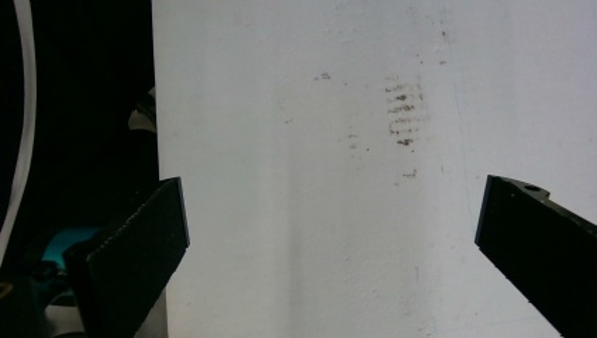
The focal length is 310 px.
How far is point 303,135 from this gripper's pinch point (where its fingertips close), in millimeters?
187

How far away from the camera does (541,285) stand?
0.245ft

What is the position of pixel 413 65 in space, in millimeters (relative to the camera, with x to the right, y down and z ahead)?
(118, -106, 314)

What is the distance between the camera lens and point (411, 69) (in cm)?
31.3

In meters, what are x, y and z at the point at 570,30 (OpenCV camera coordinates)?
(0.302, -0.153, 0.337)

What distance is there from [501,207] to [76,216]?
369mm

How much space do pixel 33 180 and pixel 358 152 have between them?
32.5 cm

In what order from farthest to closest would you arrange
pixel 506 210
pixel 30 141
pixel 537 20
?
pixel 537 20
pixel 30 141
pixel 506 210

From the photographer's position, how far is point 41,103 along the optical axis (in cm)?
32.3

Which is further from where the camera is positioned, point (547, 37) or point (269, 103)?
point (547, 37)

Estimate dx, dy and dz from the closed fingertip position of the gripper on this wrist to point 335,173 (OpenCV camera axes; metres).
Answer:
(0.028, -0.001, 0.184)

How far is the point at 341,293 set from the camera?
29.0 cm

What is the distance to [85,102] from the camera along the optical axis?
337 millimetres

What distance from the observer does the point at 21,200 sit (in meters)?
0.298

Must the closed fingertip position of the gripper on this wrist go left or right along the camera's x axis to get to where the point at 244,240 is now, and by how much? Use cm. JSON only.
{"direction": "left", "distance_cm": 5.9}

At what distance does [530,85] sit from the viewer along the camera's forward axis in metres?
0.327

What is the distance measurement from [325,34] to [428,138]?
0.148 meters

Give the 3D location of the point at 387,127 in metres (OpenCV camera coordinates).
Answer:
(0.090, -0.041, 0.306)

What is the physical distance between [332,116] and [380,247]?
136 mm

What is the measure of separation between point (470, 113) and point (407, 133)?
0.074 metres

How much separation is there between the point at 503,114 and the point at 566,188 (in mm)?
104

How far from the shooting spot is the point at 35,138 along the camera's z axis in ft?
1.026

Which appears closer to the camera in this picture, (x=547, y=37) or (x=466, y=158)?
(x=466, y=158)

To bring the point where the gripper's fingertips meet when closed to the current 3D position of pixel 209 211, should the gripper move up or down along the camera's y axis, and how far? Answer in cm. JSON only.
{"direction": "down", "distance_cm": 3.4}

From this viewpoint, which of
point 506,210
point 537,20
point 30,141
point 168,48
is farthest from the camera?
point 537,20

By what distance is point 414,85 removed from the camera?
1.025 ft
